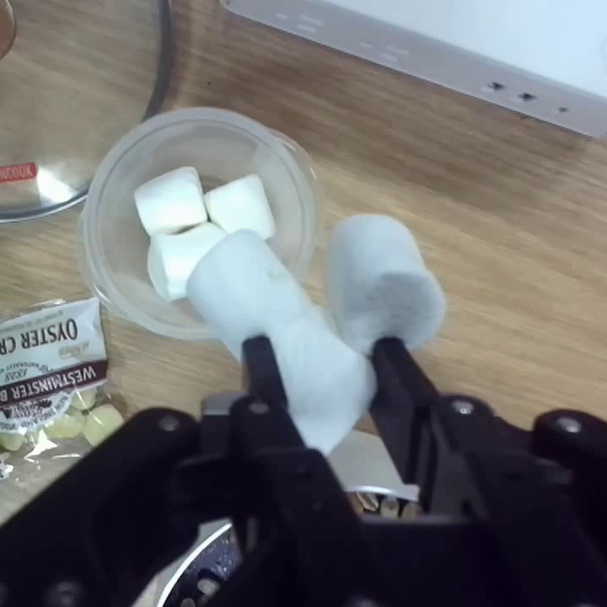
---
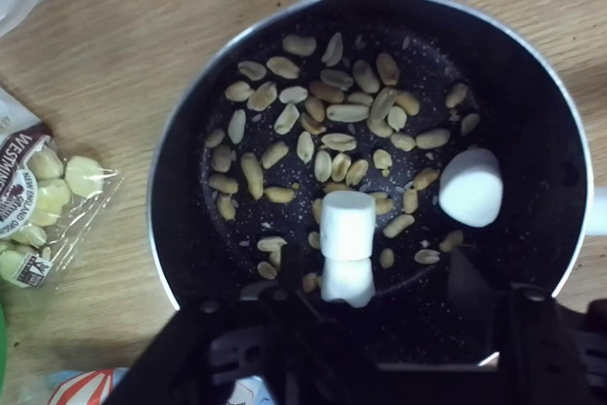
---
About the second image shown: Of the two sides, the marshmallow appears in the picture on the right.
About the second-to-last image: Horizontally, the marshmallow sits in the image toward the left.
